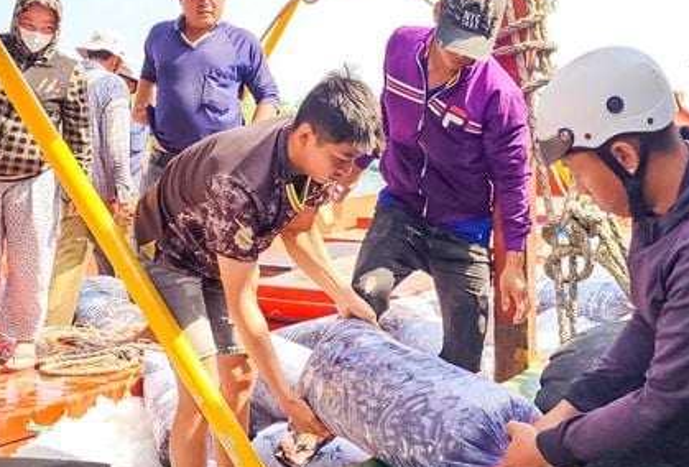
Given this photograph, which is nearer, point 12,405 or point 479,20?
point 479,20

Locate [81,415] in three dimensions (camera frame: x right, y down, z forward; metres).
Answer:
(-1.12, 0.78, 4.14)

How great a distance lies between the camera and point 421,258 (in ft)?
12.4

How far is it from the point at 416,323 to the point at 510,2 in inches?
74.7

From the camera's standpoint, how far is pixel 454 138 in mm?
3538

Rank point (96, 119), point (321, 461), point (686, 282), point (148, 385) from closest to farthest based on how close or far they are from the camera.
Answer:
1. point (686, 282)
2. point (321, 461)
3. point (148, 385)
4. point (96, 119)

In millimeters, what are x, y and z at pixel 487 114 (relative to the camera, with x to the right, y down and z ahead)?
(527, -434, 3504)

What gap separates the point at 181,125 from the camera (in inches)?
183

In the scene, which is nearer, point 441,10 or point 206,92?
point 441,10

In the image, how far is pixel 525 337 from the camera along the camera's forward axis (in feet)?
12.7

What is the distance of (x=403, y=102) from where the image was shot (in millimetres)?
3656

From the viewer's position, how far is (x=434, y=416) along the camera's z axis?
222 cm

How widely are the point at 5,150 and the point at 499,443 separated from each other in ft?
9.49

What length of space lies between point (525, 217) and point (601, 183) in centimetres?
151

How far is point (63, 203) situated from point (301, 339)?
168 centimetres

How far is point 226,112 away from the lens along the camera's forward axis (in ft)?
15.4

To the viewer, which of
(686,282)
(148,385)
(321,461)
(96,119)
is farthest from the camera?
(96,119)

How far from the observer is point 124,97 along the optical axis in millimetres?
5212

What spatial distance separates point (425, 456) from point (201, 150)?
131cm

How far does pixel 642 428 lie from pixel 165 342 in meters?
1.44

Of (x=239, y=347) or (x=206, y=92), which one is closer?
(x=239, y=347)

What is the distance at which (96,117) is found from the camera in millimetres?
5211

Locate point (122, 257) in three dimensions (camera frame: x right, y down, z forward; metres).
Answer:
(-0.65, 0.07, 2.88)
